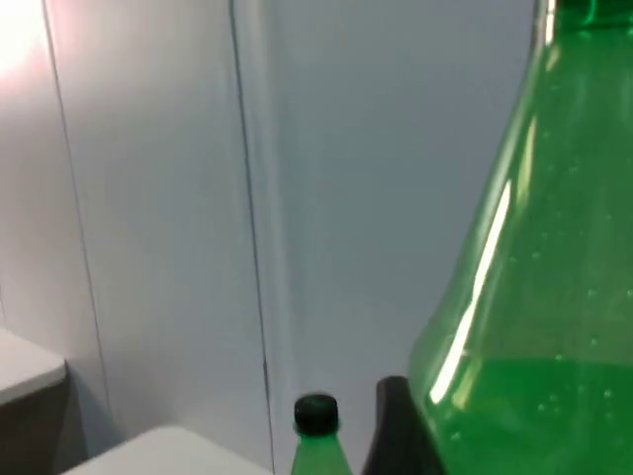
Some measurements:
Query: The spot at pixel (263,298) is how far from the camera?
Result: 0.666 metres
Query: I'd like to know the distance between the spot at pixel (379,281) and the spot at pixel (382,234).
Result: 0.046 metres
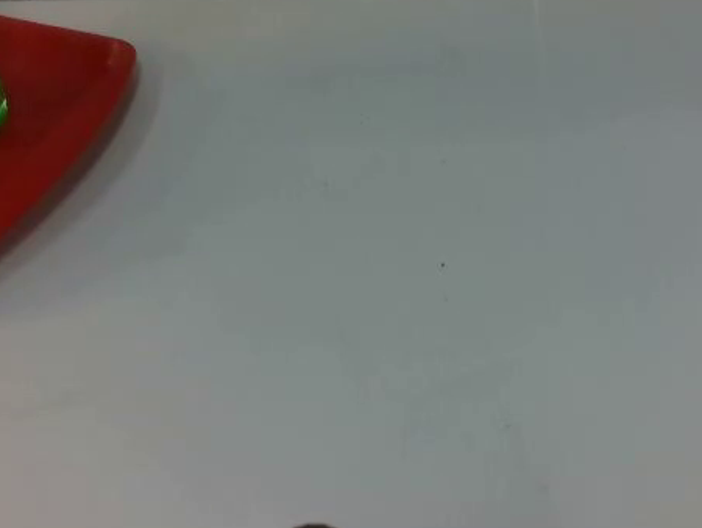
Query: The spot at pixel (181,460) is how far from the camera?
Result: 0.458 metres
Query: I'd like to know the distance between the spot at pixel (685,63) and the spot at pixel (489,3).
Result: 0.151 metres
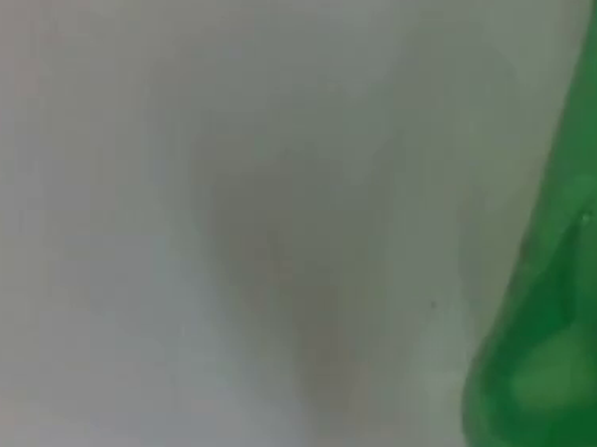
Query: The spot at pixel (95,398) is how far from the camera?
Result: 0.149 metres
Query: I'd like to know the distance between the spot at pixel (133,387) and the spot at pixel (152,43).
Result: 0.051 metres
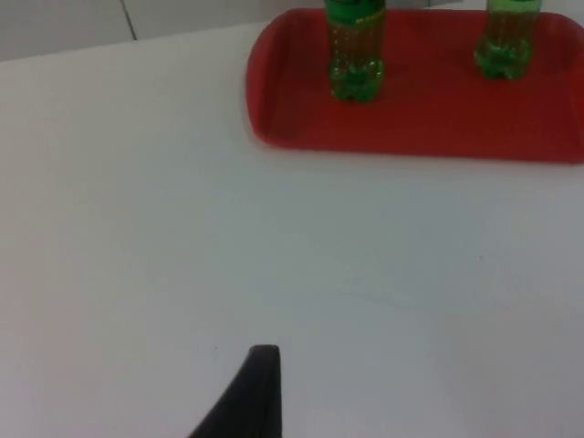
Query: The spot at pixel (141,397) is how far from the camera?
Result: 0.417 metres
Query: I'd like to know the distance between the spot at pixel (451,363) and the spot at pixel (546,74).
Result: 0.375 metres
